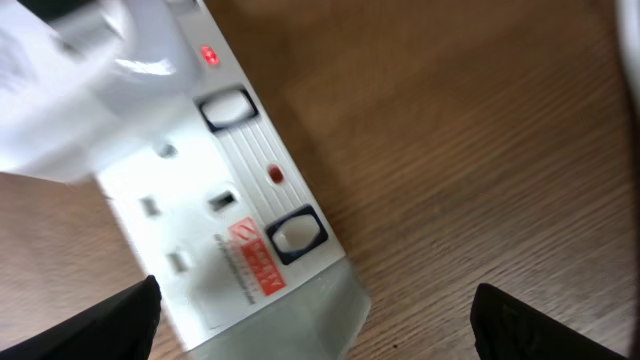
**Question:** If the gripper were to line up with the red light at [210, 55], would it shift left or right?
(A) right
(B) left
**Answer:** B

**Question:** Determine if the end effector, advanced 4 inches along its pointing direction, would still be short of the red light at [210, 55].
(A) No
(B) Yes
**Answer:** A

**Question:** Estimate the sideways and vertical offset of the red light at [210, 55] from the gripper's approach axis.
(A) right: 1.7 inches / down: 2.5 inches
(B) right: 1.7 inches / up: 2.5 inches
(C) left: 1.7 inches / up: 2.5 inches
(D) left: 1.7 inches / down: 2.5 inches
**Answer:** C

